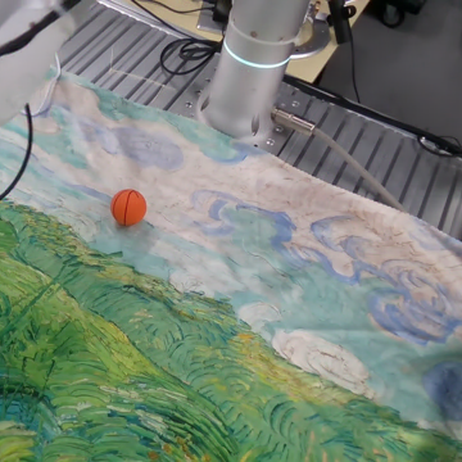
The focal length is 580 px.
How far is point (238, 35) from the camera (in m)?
0.997
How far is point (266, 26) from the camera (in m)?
0.956
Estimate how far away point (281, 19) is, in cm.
94.5
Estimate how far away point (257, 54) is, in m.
0.999
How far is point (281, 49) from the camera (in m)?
0.994
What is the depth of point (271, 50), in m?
0.991
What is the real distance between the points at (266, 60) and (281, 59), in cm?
3.0
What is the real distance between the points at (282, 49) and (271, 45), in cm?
2.6
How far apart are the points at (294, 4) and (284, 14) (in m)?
0.022
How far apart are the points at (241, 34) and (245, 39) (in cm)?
1.1
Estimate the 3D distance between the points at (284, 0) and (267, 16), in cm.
3.6
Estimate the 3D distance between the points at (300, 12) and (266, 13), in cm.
5.9
